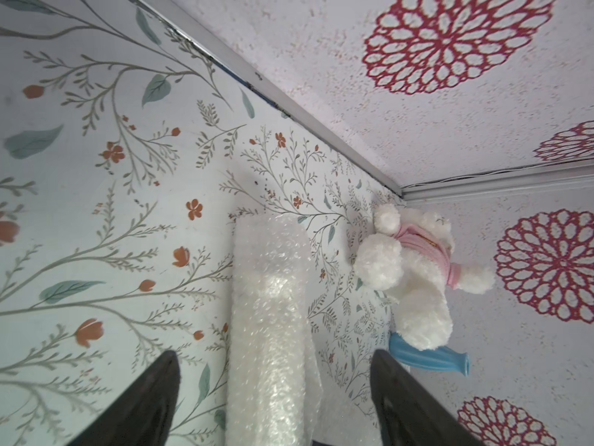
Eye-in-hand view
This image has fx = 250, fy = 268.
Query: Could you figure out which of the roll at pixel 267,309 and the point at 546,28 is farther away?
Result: The point at 546,28
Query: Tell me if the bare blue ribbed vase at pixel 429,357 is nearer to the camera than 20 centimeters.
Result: No
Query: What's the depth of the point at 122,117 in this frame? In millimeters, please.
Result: 168 millimeters
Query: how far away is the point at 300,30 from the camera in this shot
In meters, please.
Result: 0.263 meters
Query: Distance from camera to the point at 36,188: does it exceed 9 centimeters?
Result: Yes
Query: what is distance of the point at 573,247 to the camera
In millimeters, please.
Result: 553 millimeters
